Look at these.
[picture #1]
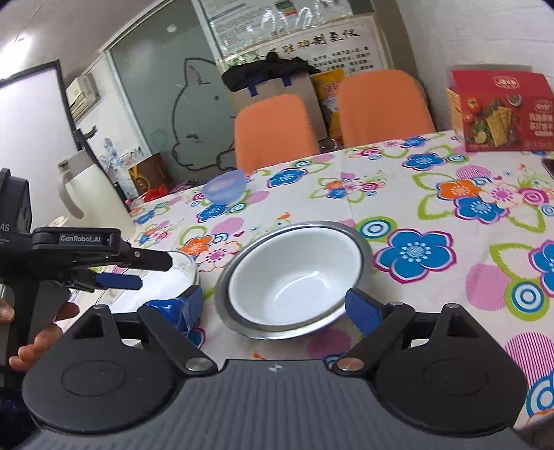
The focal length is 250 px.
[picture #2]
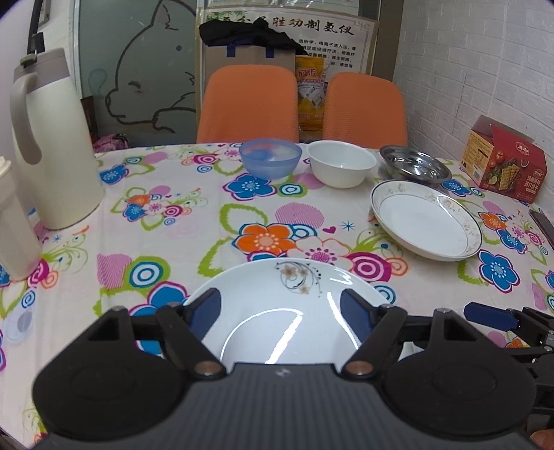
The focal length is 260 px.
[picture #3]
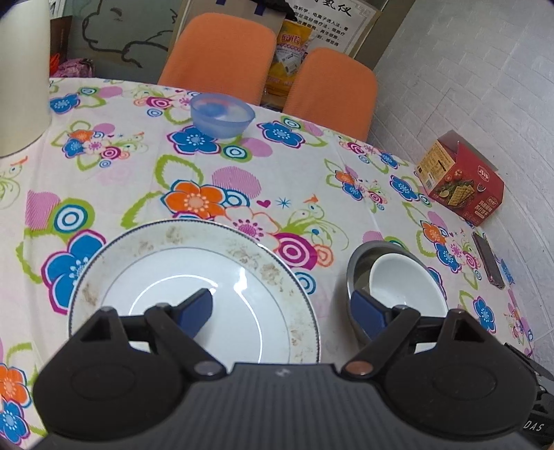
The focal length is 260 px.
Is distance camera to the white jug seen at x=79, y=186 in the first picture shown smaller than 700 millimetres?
yes
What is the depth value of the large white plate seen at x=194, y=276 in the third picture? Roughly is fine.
around 195 millimetres
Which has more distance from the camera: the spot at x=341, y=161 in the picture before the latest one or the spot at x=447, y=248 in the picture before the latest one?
the spot at x=341, y=161 in the picture before the latest one
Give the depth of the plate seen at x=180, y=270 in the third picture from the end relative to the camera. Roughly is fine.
around 321 millimetres
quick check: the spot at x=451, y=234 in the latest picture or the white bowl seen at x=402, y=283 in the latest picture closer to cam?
the white bowl seen at x=402, y=283 in the latest picture
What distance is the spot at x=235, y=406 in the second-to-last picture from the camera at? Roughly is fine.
around 45 millimetres
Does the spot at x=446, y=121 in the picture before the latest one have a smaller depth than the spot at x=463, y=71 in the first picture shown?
no
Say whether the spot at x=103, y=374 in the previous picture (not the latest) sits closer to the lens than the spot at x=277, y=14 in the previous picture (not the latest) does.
yes
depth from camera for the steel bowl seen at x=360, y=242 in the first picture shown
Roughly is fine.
around 216 millimetres
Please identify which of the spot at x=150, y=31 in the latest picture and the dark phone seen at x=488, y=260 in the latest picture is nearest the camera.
the dark phone seen at x=488, y=260 in the latest picture
